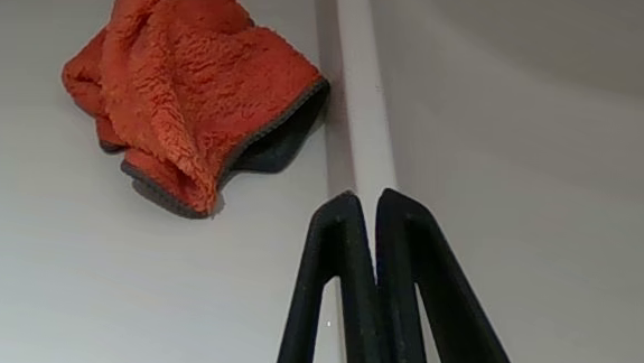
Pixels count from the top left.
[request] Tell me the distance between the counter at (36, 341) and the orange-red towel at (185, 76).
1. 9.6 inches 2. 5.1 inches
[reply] 2
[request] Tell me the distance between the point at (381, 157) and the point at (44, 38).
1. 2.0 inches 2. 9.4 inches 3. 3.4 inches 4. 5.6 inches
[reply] 2
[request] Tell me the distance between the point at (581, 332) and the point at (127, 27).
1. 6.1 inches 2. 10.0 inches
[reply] 2
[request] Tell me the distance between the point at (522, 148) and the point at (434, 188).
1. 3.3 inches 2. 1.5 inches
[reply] 1
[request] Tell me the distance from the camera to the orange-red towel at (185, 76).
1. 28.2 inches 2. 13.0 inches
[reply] 2
